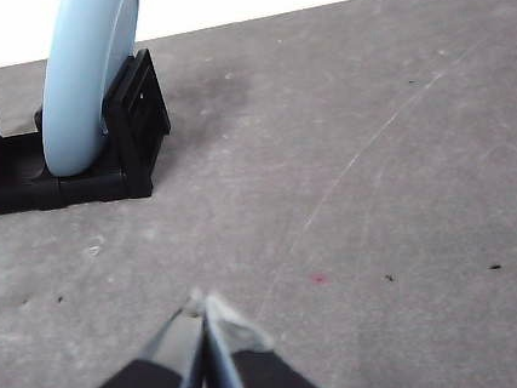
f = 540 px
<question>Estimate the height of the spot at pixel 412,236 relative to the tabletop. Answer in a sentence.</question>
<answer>Its height is 0.0 in.</answer>
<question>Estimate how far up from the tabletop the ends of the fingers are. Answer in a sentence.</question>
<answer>The tips are 4.7 in up.</answer>
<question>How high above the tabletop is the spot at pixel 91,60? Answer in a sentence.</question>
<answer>It's 4.5 in up.</answer>
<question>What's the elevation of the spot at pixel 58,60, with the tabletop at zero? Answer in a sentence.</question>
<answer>Its height is 4.8 in.</answer>
